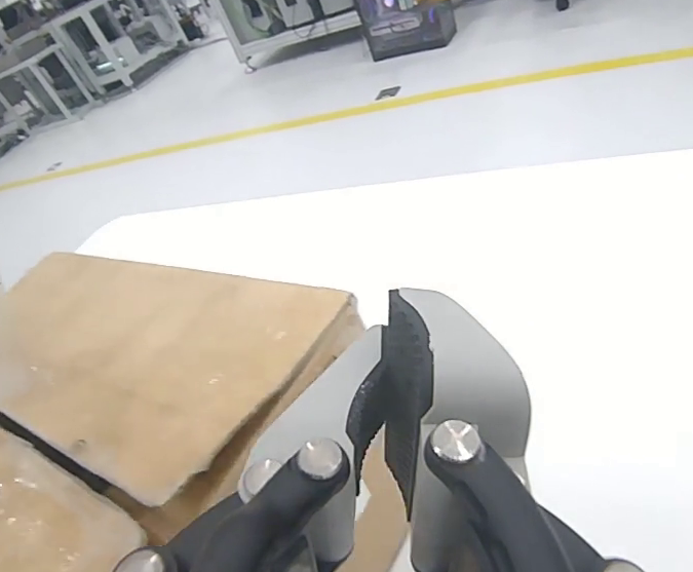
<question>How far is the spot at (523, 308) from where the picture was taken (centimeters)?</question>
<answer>39.7cm</answer>
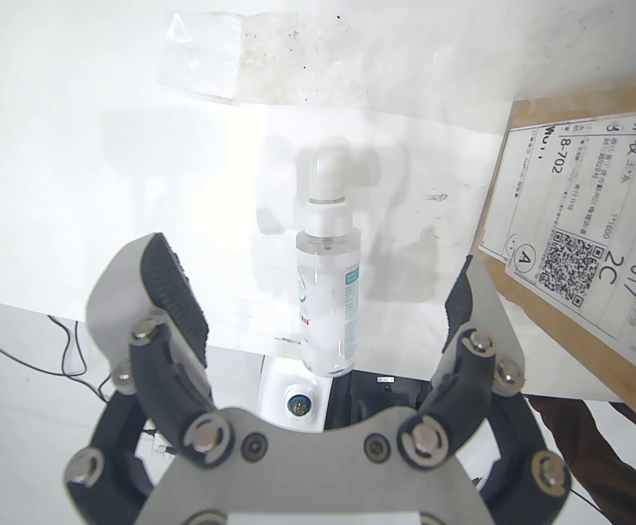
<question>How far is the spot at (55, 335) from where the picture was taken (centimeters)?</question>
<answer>94.8cm</answer>
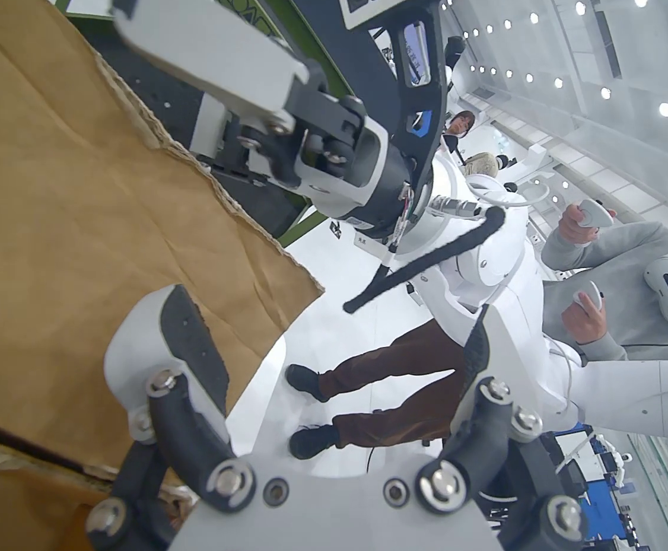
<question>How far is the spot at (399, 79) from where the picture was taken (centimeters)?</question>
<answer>17.3cm</answer>
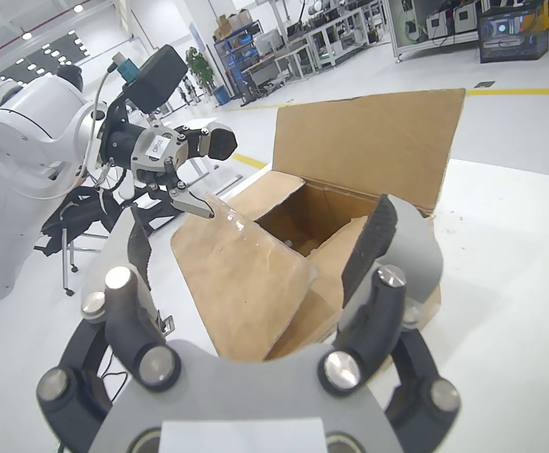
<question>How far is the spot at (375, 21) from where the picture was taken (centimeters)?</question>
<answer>447.7cm</answer>
